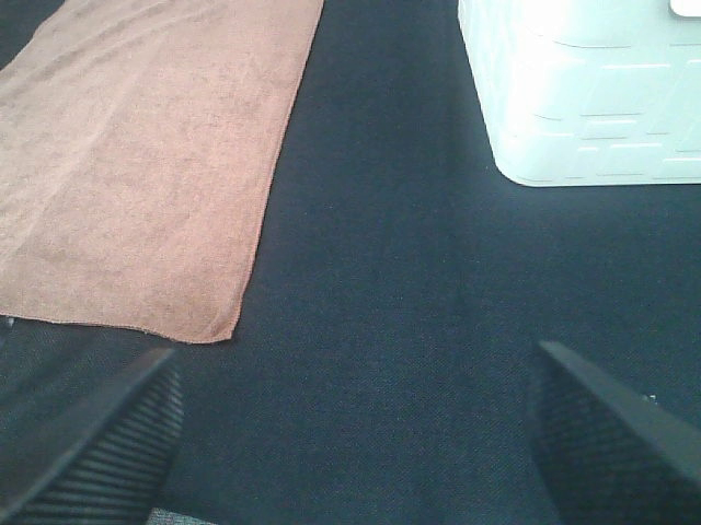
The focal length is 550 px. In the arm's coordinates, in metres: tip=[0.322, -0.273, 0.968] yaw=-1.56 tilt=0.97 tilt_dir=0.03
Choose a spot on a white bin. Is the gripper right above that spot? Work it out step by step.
White bin: pixel (579, 97)
Spot straight below the gripper: below the picture
Offset right in the picture ≈ 0.168 m
Offset up in the picture ≈ 0.268 m
Picture right, in the arm's axes = (cos(yaw), sin(yaw)) = (cos(-1.56), sin(-1.56)) = (0.011, -1.000)
Picture up, in the arm's axes = (-sin(yaw), cos(yaw)) = (1.000, 0.011)
Move = offset right * picture right + offset up * picture up = 0.168 * (0.011, -1.000) + 0.268 * (1.000, 0.011) = (0.270, -0.165) m
New position = tip + move = (0.322, -0.273) + (0.270, -0.165) = (0.592, -0.438) m
Distance to move = sqrt(0.270^2 + (-0.165)^2) = 0.316 m
Lined up (within 0.02 m)? 0.316 >= 0.02, so no
